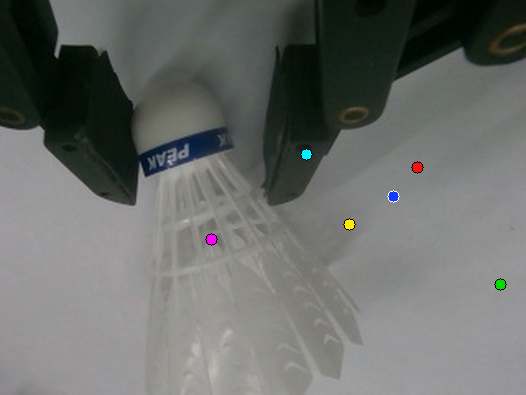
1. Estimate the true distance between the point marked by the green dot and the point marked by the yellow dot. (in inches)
Just about 2.1 inches.
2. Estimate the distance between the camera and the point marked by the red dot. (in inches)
Estimated at 4.3 inches.
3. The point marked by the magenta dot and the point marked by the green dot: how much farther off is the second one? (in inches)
The point marked by the green dot sits 1.6 inches further back.
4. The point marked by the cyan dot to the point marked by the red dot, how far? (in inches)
Roughly 2.0 inches.
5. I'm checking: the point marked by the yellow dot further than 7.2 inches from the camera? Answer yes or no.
No.
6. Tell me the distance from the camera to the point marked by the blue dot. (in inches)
Looks like 4.5 inches.
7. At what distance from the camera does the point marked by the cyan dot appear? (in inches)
3.0 inches or so.
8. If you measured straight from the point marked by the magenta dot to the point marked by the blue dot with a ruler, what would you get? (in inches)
2.5 inches or so.
